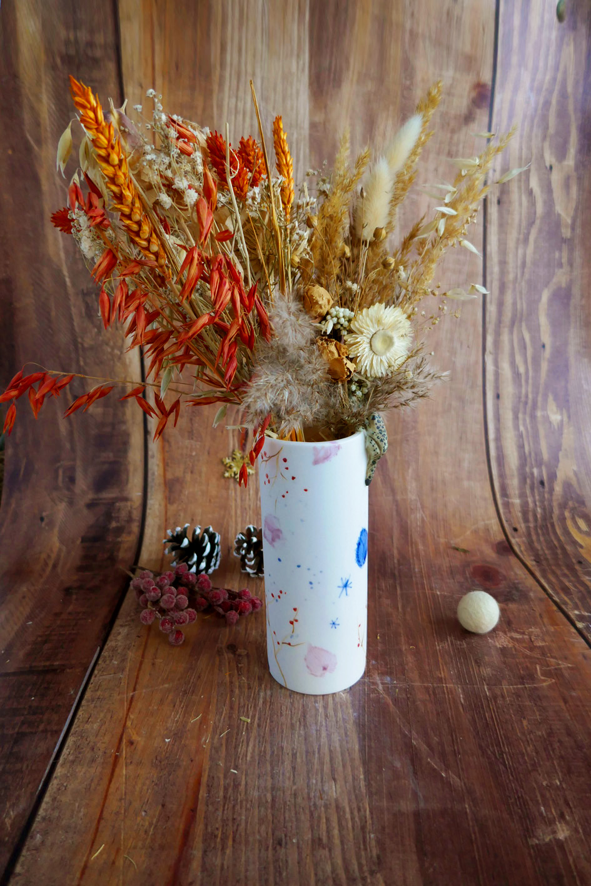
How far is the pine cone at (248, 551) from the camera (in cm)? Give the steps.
Endpoints: (250, 525), (251, 576)
Real size ≈ 4.9 cm
Size in the image = √((251 − 250)² + (576 − 525)²) = 51 px
Focal length ≈ 610 px
Depth = focal length × real size ÷ size in the image = 610 × 4.9 ÷ 51 = 58.6 cm
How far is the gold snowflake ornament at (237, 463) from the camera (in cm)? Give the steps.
Endpoints: (223, 472), (248, 459)
Real size ≈ 3.1 cm
Size in the image = √((248 − 223)² + (472 − 459)²) = 28 px
Depth = focal length × real size ÷ size in the image = 610 × 3.1 ÷ 28 = 67.5 cm
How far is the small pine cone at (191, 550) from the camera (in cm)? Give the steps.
Endpoints: (162, 541), (220, 541)
Real size ≈ 5.5 cm
Size in the image = 220 − 162 = 58 px
Depth = focal length × real size ÷ size in the image = 610 × 5.5 ÷ 58 = 57.8 cm
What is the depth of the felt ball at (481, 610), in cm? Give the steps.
Endpoints: (478, 590), (478, 634)
Real size ≈ 3.5 cm
Size in the image = 634 − 590 = 44 px
Depth = focal length × real size ÷ size in the image = 610 × 3.5 ÷ 44 = 48.5 cm
